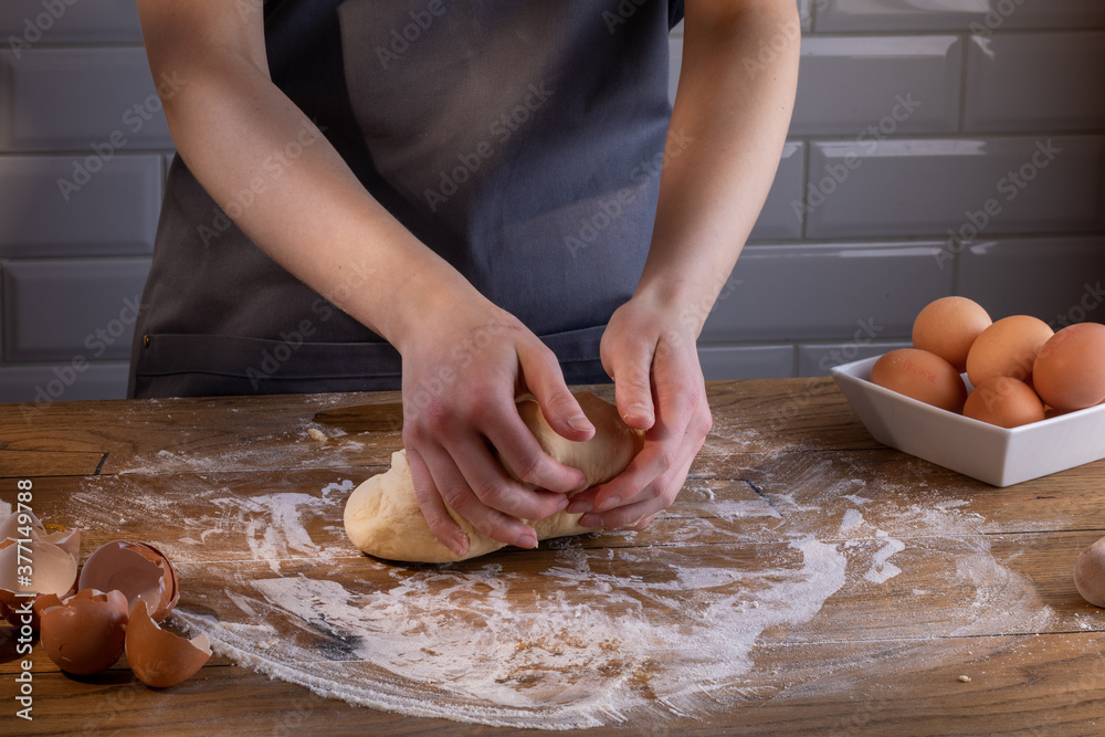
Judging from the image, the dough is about 18.4 cm long.
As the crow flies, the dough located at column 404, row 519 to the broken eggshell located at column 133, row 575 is 15.3 cm.
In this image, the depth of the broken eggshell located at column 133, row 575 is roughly 78.3 cm.
